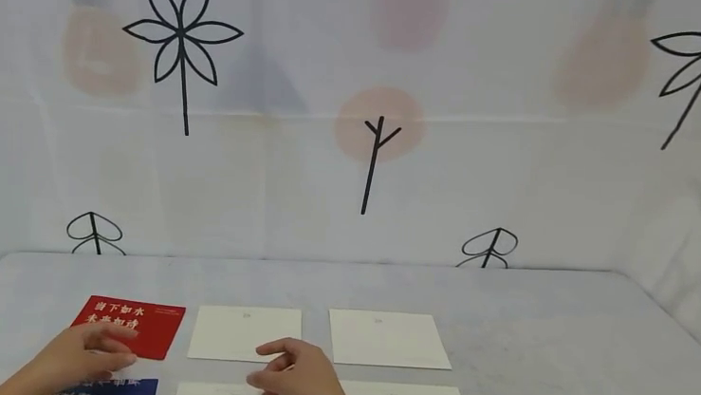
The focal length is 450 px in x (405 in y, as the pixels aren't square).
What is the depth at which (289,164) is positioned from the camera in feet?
2.037

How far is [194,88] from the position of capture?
0.534 metres

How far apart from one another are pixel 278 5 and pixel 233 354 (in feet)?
1.533

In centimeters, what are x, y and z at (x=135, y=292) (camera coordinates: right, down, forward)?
(-31.2, 15.5, 61.4)

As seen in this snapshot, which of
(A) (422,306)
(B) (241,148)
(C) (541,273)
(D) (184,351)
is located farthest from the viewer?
(C) (541,273)

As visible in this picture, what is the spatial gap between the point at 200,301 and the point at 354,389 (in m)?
0.243

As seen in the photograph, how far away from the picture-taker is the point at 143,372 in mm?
504

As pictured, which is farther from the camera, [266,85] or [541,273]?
[541,273]

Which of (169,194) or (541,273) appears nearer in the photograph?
(169,194)

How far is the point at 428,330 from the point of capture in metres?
0.637

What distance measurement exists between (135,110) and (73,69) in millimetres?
93

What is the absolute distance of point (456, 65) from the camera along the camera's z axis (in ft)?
1.858

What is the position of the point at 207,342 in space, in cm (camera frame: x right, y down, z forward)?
(-18.1, 20.4, 55.3)

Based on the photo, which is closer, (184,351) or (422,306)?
(184,351)

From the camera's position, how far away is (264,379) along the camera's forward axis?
0.445m

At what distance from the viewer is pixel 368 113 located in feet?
1.933

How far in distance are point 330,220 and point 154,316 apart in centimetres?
29.4

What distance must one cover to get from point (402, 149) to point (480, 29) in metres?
0.186

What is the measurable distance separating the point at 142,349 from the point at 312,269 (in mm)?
286

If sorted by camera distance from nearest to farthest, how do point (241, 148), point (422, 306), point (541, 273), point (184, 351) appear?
1. point (184, 351)
2. point (241, 148)
3. point (422, 306)
4. point (541, 273)

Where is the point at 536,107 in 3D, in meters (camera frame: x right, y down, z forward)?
(0.230, -0.127, 0.610)

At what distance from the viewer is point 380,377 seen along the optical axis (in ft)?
1.844

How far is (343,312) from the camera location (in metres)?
0.640
